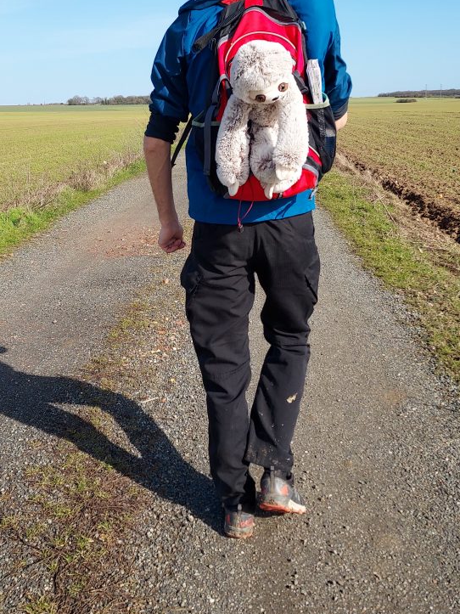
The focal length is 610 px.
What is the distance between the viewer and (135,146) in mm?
28080

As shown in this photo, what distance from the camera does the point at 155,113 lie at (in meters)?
2.48

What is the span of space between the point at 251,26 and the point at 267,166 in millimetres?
508

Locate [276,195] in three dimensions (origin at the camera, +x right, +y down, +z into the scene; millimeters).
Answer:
(178, -429, 2340)

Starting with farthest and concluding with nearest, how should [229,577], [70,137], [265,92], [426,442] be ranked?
[70,137] → [426,442] → [229,577] → [265,92]

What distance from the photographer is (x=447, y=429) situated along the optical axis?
3696 mm

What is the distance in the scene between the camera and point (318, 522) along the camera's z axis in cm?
286

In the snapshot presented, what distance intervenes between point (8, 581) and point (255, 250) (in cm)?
163

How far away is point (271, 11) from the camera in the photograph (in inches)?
85.9

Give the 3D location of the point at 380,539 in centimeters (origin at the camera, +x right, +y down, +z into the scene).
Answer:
(65, 100, 275)

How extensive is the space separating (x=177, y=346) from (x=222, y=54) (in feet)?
10.2

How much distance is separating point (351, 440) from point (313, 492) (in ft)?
1.94

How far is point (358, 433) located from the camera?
3.66m

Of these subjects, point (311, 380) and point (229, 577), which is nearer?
point (229, 577)

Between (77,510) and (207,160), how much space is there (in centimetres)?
172

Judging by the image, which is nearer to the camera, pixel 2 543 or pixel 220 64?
pixel 220 64

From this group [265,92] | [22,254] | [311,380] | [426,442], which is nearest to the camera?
[265,92]

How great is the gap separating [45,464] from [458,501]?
208 centimetres

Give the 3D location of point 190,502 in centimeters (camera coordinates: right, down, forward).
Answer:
(-19, 93, 300)

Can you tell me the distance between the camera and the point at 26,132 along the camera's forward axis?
166ft

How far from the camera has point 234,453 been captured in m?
2.70

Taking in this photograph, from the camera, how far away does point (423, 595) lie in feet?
8.00

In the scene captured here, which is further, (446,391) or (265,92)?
(446,391)
